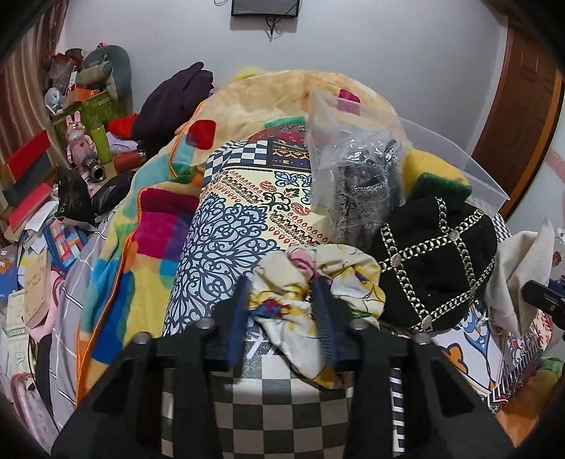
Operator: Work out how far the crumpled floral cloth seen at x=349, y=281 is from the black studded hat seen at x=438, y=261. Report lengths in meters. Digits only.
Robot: 0.063
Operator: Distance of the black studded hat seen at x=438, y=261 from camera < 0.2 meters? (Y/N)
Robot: Y
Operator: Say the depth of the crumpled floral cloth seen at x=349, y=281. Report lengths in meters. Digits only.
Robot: 0.116
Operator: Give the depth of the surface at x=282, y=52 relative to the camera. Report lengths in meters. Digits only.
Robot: 1.045
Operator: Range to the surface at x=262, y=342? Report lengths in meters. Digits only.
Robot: 0.106
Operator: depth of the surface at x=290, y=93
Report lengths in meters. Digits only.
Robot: 0.565
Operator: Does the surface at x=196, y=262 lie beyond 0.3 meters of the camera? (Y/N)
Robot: N
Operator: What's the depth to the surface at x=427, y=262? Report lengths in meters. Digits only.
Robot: 0.116
